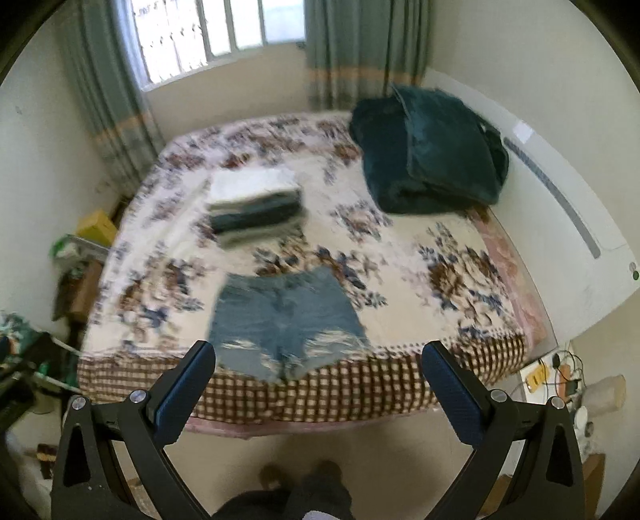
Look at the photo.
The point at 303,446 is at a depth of thirty-five inches.
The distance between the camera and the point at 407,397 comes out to twenty-three inches.
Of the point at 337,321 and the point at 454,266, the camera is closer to the point at 337,321.
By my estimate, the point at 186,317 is twenty-eight inches from the camera.
